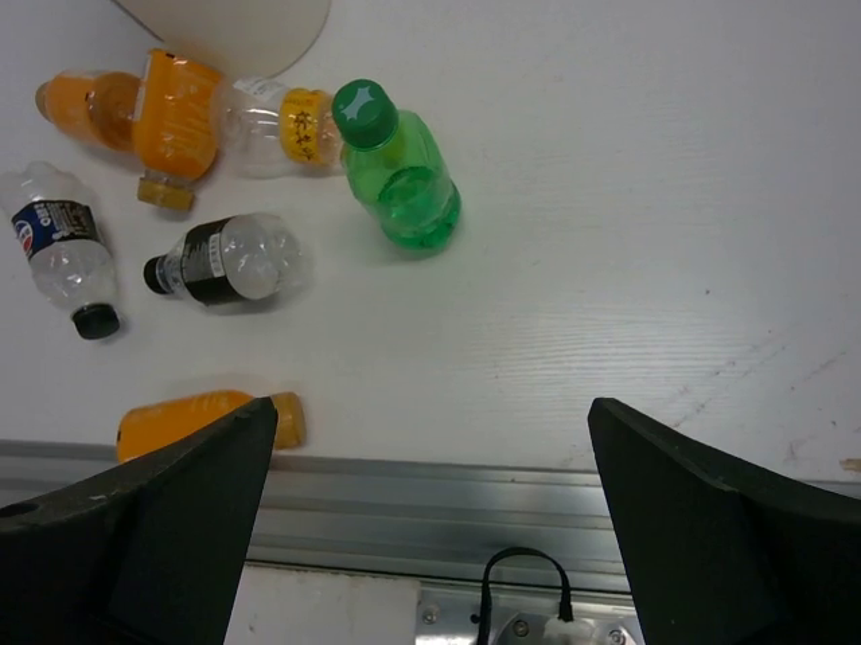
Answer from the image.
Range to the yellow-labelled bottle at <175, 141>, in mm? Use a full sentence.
From the lens, the yellow-labelled bottle at <175, 141> is about 410 mm away.
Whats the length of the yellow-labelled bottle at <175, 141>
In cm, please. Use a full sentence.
The longest measurement of the yellow-labelled bottle at <175, 141> is around 11.5 cm.
